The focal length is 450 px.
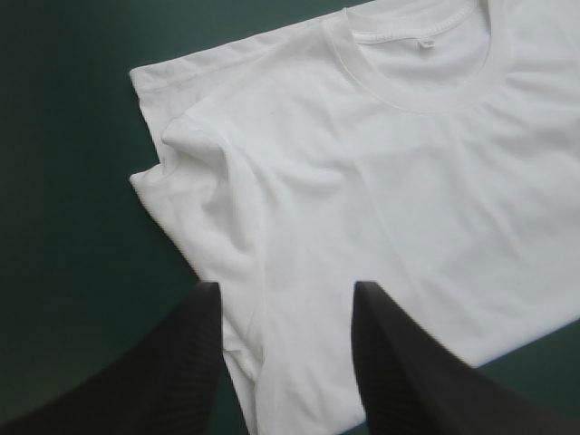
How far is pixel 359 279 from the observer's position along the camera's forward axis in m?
0.357

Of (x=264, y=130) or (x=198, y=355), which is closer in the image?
(x=198, y=355)

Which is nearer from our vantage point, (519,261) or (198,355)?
(198,355)

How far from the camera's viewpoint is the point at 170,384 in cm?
7.2

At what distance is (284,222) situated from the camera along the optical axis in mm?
363

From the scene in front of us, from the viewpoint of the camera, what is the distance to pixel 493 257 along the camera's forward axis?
0.370 metres

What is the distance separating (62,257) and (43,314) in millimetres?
43

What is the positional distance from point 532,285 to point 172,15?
0.388 m

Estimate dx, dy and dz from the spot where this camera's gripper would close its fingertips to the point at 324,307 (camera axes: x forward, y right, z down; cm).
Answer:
(22.9, 2.8, 5.6)

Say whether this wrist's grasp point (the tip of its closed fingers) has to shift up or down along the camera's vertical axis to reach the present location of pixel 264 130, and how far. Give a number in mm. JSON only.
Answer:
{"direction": "up", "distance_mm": 87}

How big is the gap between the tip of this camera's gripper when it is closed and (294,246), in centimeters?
23.8

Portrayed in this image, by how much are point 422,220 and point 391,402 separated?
304 mm

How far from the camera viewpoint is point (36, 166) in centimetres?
36.7

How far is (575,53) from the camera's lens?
16.80 inches

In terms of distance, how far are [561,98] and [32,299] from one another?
47.8 centimetres

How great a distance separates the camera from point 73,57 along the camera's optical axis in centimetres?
39.5

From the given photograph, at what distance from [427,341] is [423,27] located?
394 millimetres

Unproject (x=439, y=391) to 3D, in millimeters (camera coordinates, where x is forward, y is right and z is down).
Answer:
(69, 23, 30)

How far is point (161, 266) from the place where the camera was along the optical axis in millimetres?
352

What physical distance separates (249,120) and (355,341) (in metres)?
0.292

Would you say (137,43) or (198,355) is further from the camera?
(137,43)

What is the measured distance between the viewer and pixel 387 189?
378 millimetres

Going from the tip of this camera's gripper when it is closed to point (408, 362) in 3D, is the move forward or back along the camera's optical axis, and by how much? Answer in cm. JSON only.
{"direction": "back", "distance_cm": 4.1}

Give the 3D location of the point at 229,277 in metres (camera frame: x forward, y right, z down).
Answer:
(0.343, -0.043, 0.063)

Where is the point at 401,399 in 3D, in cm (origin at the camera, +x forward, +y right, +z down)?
(7.8, 2.0, 3.5)
